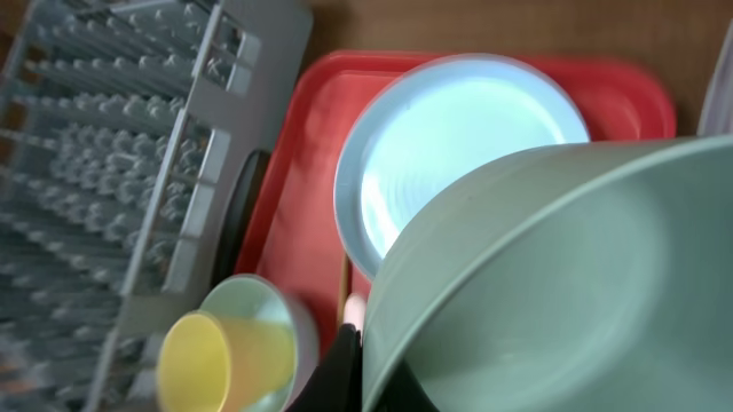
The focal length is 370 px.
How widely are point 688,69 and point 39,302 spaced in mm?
673

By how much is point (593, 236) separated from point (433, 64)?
19.9 cm

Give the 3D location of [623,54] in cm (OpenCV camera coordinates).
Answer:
(17.4, -10.1, 24.6)

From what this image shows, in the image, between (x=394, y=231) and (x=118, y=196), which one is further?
(x=118, y=196)

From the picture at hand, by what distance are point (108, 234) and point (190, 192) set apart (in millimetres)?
227

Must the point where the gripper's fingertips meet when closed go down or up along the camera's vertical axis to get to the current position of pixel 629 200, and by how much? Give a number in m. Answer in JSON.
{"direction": "up", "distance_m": 0.036}

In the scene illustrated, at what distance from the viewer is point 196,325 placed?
264 millimetres

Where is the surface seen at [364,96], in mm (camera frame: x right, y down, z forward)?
(2, -99, 339)

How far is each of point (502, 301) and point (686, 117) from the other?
0.626 ft

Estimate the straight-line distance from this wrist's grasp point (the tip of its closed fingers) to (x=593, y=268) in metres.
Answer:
0.088

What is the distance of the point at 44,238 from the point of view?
0.494 metres

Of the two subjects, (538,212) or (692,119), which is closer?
(538,212)

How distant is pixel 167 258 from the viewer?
0.318 metres

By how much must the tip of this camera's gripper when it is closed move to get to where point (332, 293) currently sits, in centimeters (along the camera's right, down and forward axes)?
(-2.5, 4.0, 22.1)

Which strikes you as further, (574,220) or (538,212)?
(574,220)

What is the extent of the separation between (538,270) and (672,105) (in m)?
0.171

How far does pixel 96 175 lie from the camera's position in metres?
0.494

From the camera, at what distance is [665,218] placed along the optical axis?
116 millimetres

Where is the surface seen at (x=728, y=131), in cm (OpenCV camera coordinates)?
(20.4, -4.1, 20.5)

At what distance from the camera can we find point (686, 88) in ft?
0.738

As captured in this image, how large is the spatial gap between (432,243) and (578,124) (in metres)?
0.197

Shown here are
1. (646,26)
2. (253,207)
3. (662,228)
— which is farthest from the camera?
(253,207)

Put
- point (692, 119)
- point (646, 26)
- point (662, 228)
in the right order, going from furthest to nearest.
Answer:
1. point (646, 26)
2. point (692, 119)
3. point (662, 228)

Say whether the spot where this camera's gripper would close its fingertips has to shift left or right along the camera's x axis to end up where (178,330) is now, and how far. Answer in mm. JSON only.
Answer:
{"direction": "left", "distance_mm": 135}

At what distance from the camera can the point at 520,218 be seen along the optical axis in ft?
0.207

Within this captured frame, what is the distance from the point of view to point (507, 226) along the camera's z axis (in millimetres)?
64

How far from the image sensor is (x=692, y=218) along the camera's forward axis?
11.0 cm
